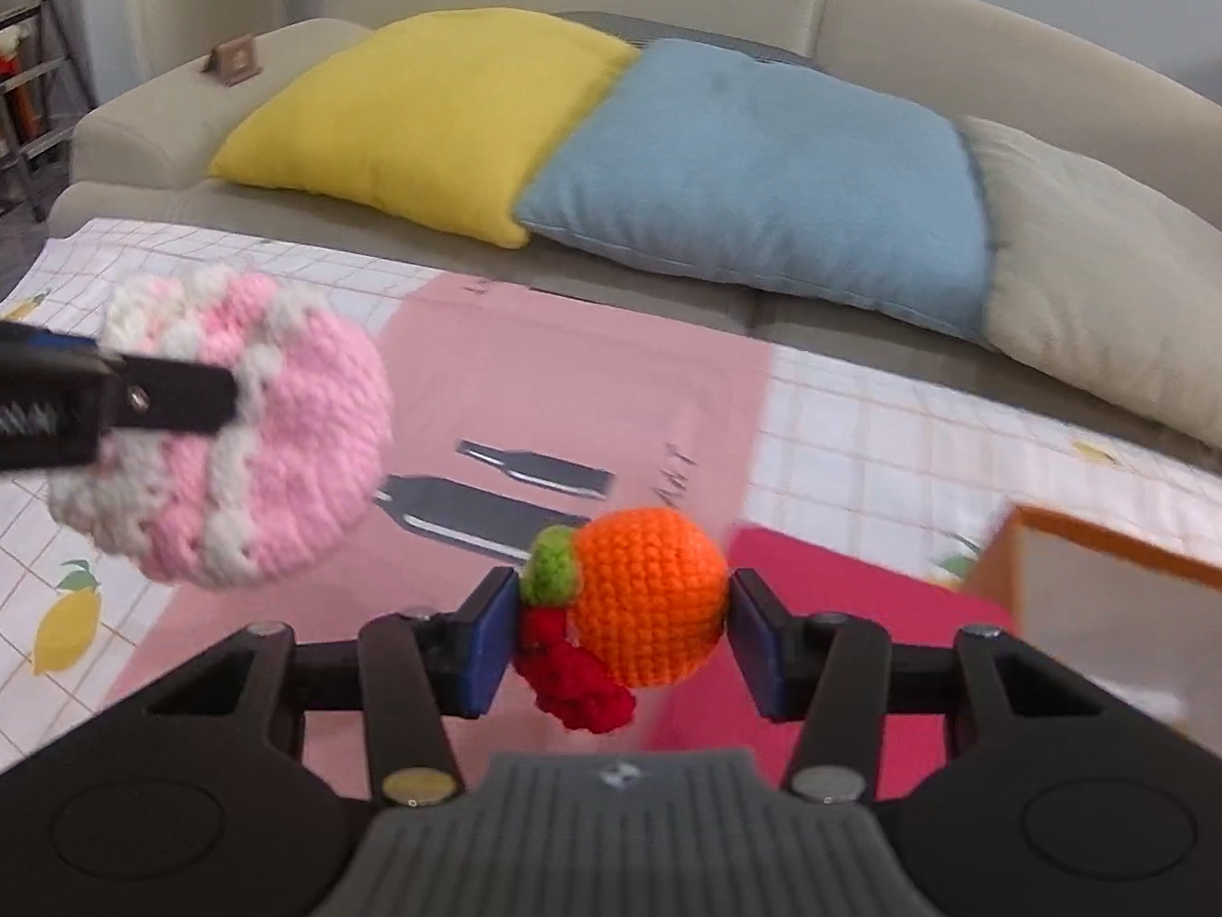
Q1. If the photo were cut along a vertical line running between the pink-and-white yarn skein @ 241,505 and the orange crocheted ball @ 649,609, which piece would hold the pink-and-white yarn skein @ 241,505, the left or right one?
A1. left

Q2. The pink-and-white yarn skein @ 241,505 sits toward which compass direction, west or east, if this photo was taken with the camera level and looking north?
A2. west

